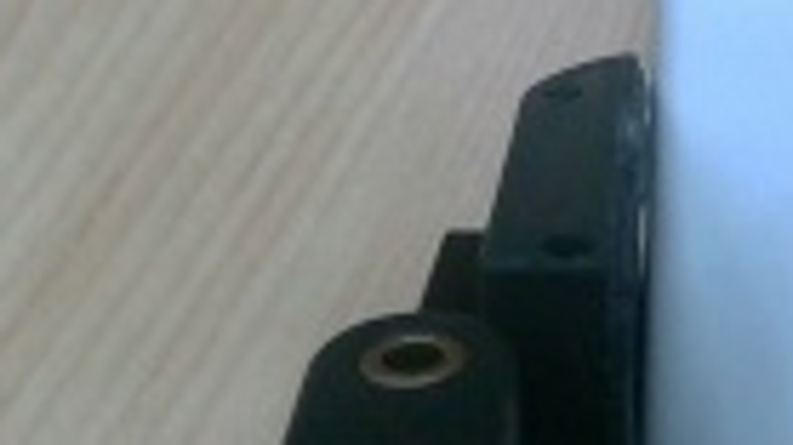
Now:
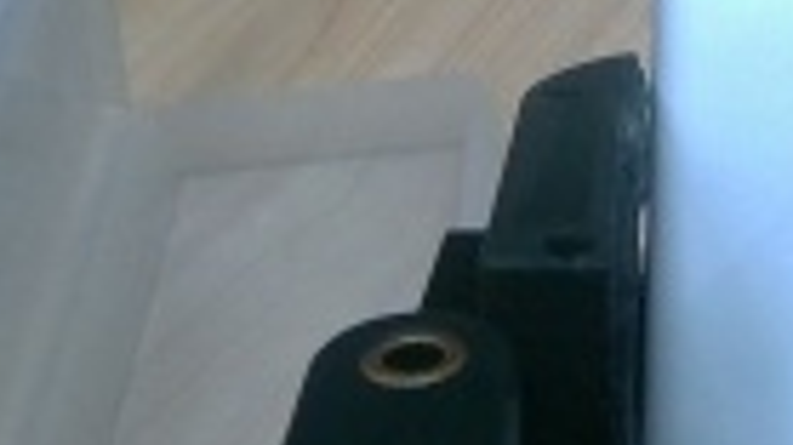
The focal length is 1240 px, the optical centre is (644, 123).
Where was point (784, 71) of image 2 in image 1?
moved
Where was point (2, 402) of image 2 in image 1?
out of view
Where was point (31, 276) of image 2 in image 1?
out of view
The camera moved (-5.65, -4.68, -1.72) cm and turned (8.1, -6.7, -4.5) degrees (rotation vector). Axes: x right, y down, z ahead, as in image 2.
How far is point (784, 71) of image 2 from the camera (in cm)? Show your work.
Same point in image 1: it moved, so can't triangulate
Depth ≈ 10.2 cm
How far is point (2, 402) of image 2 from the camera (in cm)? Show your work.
Same point in image 1: out of view, so can't triangulate
Depth ≈ 19.7 cm
